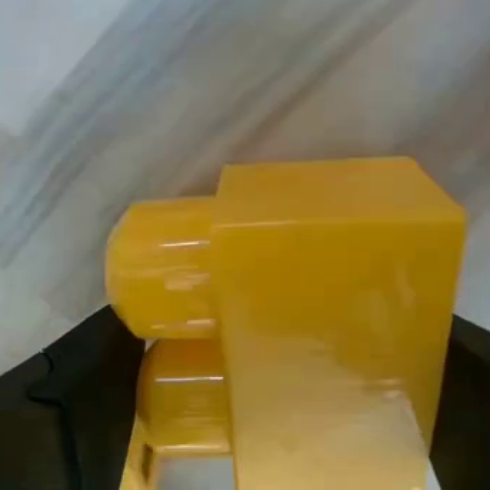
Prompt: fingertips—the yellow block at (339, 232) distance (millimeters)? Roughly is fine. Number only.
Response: 47

